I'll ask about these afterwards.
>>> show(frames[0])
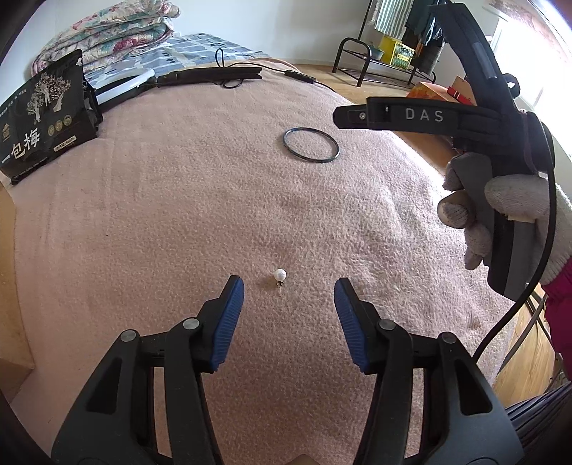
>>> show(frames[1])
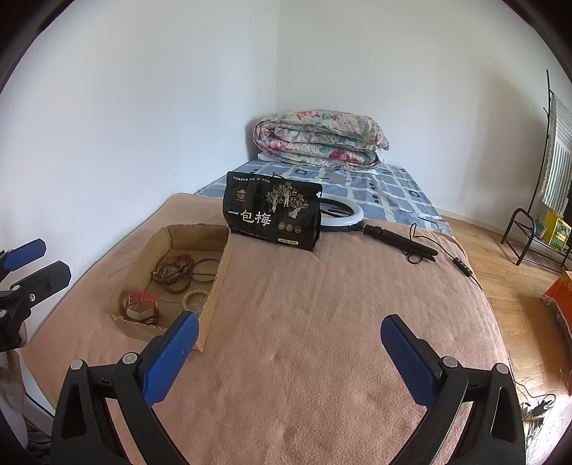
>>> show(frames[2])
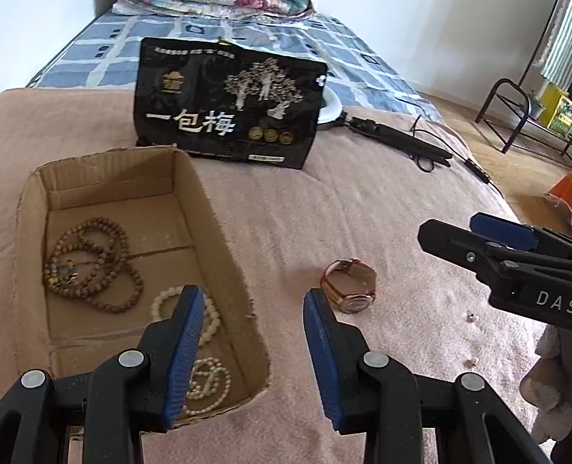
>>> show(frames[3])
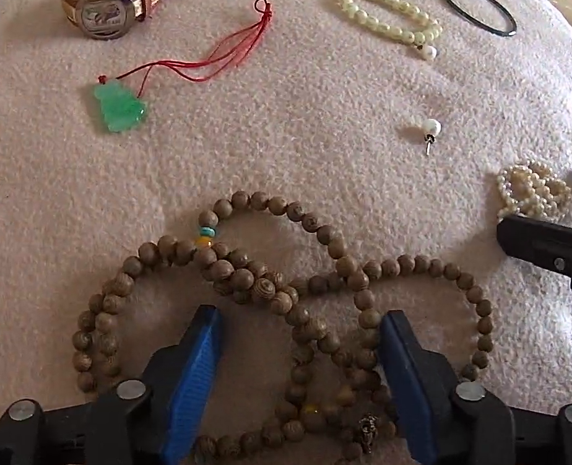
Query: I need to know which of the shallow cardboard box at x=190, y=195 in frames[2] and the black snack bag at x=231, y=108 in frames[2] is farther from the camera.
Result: the black snack bag
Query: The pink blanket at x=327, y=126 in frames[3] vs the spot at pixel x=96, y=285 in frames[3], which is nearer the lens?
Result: the spot at pixel x=96, y=285 in frames[3]
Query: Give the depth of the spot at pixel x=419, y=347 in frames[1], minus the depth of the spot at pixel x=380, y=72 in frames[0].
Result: -178.9cm
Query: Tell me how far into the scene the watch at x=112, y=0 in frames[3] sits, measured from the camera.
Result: 14.8cm
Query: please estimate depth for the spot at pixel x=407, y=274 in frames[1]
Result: 43.9cm
